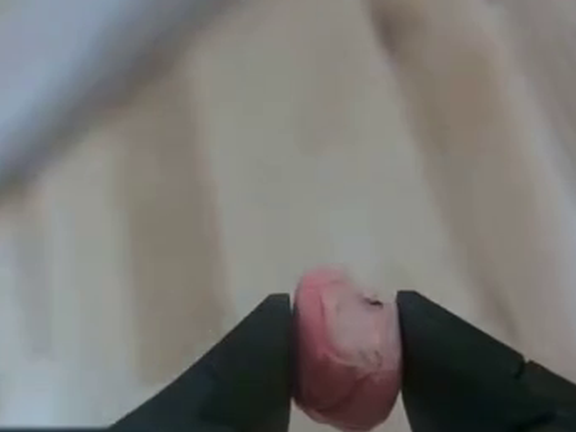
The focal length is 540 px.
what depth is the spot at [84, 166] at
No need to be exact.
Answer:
26cm
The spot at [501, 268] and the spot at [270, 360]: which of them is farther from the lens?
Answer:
the spot at [501, 268]
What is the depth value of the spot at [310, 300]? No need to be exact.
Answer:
10cm
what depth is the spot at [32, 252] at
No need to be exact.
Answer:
26cm
